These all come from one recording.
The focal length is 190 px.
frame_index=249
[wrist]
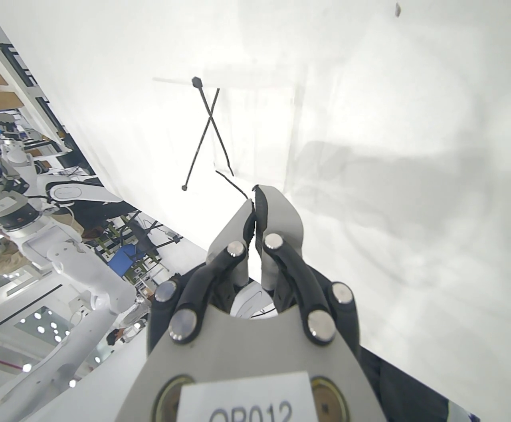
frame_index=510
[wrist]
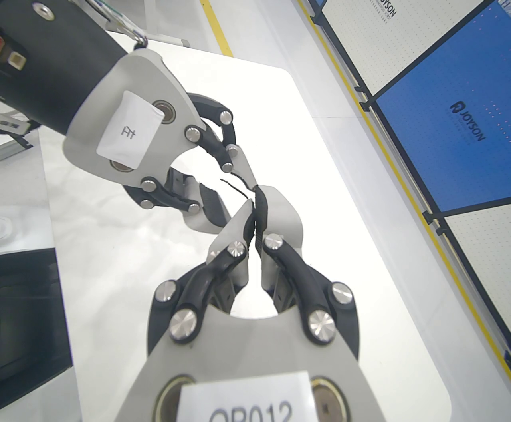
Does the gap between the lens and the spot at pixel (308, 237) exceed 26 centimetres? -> Yes
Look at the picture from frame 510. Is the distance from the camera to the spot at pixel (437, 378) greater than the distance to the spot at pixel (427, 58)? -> No
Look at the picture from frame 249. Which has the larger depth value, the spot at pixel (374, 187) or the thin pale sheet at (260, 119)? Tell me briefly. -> The thin pale sheet at (260, 119).
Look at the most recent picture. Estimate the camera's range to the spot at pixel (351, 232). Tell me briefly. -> 45.0 centimetres or so.
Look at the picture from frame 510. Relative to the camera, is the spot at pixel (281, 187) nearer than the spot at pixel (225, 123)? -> No
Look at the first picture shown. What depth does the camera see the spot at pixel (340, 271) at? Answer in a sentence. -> That's 17.3 centimetres.
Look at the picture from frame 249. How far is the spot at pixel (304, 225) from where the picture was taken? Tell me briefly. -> 17.1 centimetres.
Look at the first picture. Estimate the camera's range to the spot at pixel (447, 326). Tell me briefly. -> Approximately 13.5 centimetres.
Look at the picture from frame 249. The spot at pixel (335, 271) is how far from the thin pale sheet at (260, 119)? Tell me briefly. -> Approximately 15.7 centimetres.
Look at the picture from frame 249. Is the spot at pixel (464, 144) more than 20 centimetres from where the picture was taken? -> No
